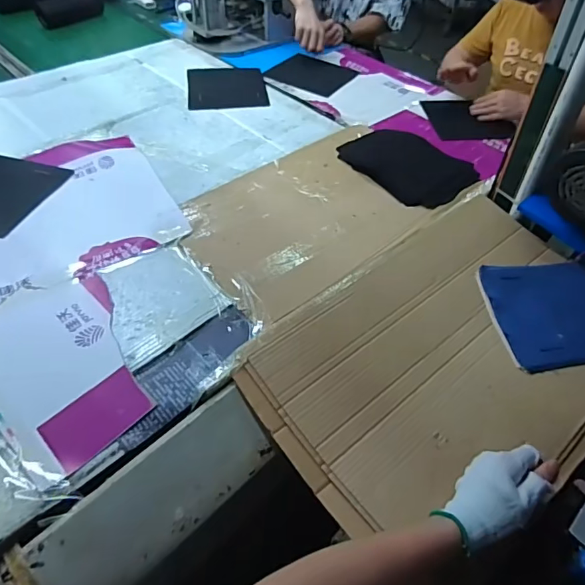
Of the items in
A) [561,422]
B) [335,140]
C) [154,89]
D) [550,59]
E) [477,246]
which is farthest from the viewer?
[154,89]

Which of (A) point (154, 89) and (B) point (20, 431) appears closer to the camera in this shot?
(B) point (20, 431)

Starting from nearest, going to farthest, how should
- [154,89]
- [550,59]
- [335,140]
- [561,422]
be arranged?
[561,422] < [550,59] < [335,140] < [154,89]

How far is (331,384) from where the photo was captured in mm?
640

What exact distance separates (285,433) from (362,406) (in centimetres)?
10.5

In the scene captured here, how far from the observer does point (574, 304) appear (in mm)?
706

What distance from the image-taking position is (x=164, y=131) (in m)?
1.05

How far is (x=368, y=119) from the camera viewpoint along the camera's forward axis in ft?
3.72

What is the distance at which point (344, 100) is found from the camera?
1.20m

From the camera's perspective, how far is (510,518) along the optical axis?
469 mm

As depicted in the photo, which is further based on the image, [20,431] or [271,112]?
[271,112]

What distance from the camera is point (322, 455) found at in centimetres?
58.5

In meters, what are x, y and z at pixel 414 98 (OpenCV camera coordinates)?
(0.334, -0.528, 1.203)

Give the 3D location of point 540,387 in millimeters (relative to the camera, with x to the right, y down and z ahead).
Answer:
(333, 125, 617)

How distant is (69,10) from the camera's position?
1519 mm

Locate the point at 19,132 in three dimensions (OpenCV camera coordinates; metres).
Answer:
(-0.600, -0.359, 1.055)

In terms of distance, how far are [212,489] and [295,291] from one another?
0.29 meters

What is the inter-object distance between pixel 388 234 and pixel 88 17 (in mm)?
1419

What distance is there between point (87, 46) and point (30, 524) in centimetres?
143.4

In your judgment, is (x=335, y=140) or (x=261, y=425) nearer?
(x=261, y=425)

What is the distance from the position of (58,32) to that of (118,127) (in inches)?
29.99

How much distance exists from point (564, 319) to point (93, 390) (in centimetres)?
67.9

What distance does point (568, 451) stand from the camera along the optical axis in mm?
557
